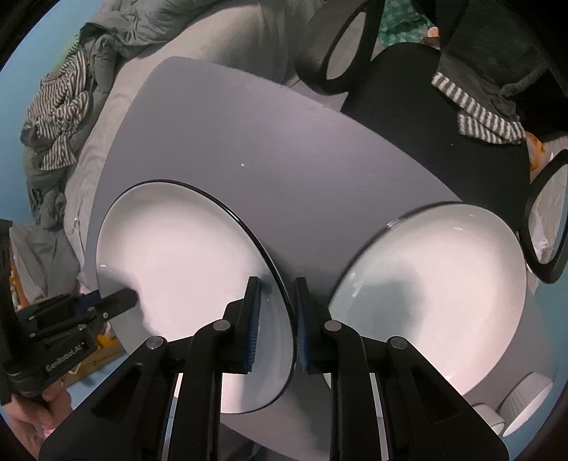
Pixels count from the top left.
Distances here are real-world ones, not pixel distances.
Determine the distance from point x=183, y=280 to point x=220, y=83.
Approximately 7.0 inches
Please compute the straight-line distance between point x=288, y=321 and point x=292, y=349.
Approximately 0.7 inches
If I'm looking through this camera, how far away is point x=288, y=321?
Approximately 4.4 inches
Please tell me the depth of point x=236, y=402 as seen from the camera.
Approximately 4.7 inches
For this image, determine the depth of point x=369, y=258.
Approximately 5.3 inches
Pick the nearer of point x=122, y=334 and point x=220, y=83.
Point x=122, y=334
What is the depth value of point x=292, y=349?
Approximately 4.3 inches
